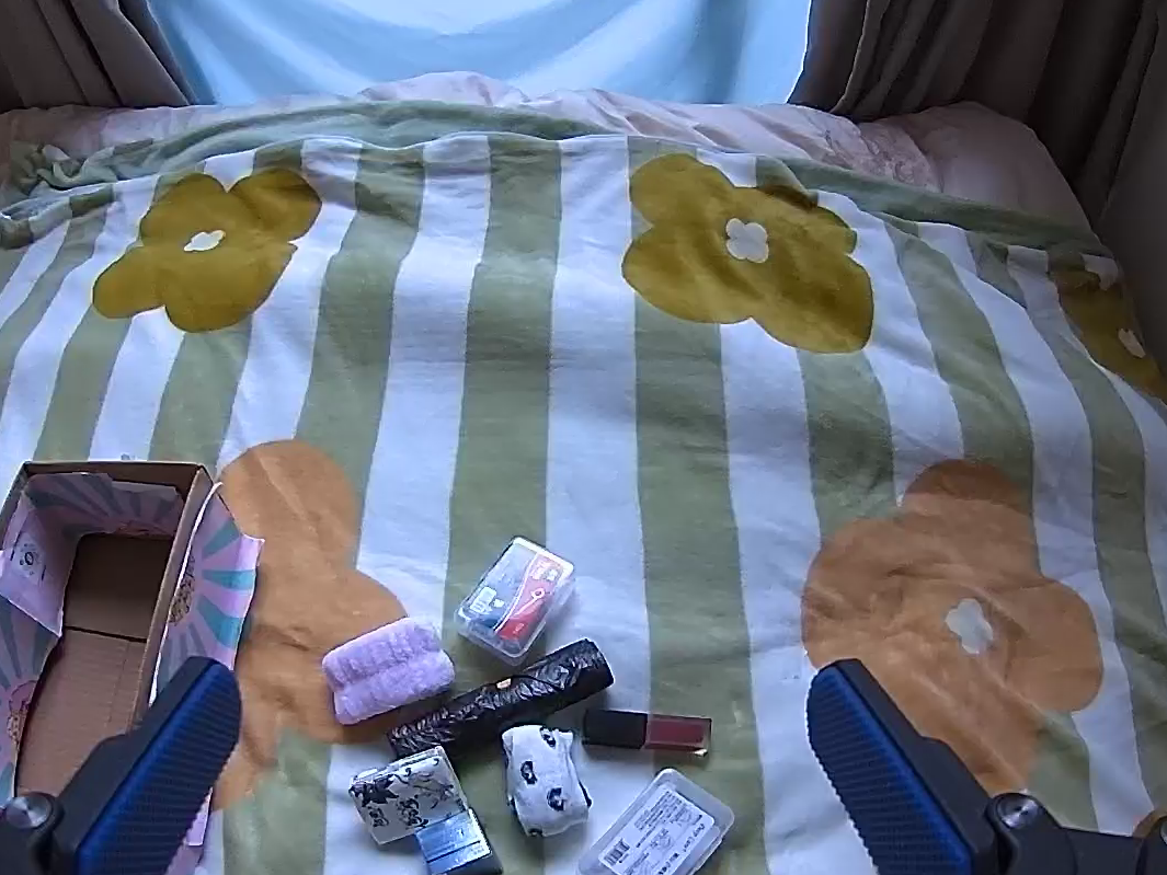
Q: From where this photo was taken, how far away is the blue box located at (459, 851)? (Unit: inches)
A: about 13.5 in
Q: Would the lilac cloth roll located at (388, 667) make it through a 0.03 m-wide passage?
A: no
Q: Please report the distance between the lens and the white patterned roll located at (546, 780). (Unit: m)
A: about 0.365 m
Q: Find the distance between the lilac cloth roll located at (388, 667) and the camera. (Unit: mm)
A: about 400 mm
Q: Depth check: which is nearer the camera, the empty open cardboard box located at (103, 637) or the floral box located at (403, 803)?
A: the floral box
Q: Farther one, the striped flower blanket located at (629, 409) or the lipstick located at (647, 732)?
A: the striped flower blanket
